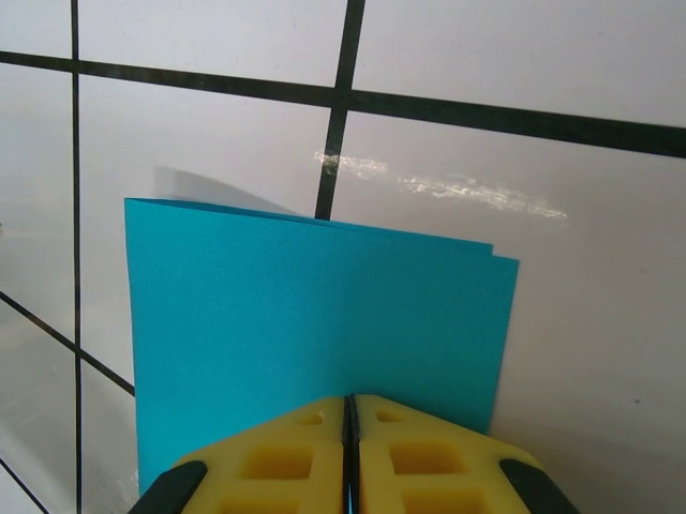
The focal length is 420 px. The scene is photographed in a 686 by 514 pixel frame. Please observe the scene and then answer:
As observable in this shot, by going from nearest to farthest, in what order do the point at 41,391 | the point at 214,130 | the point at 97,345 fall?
the point at 214,130 < the point at 97,345 < the point at 41,391

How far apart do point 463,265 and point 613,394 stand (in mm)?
31

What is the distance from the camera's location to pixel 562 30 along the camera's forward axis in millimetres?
63

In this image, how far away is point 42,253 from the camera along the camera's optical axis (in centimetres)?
16.2

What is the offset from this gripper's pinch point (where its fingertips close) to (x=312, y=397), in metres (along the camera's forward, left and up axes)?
(0.005, 0.009, 0.003)

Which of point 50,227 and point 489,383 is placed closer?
point 489,383

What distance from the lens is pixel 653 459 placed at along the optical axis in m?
0.065

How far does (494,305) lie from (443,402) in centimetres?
2.2

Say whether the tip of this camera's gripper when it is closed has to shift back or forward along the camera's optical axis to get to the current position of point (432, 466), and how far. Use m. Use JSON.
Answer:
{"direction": "back", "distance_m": 0.022}

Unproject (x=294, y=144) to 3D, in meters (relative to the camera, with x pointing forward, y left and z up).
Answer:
(0.092, 0.010, 0.025)

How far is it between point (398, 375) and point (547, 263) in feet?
0.118

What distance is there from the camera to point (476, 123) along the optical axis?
0.234ft

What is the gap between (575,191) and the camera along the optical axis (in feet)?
0.214

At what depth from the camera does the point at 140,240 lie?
11.4 cm

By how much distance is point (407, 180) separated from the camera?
7.9 cm

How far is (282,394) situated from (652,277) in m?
0.078

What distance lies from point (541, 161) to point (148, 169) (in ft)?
0.334

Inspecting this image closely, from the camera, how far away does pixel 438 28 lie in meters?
0.072

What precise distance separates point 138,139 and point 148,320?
52mm

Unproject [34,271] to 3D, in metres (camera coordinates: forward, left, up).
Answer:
(0.168, 0.123, -0.004)

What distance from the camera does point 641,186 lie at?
0.199 feet

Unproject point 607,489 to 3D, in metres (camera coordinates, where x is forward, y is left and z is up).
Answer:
(0.069, -0.044, -0.038)

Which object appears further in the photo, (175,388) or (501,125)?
(175,388)

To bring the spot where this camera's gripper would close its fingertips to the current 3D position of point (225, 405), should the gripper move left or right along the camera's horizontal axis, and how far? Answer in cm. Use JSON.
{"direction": "left", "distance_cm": 3.4}

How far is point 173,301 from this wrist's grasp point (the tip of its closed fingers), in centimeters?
5.8

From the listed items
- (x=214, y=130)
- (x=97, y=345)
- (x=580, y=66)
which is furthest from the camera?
(x=97, y=345)

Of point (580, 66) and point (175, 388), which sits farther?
point (175, 388)
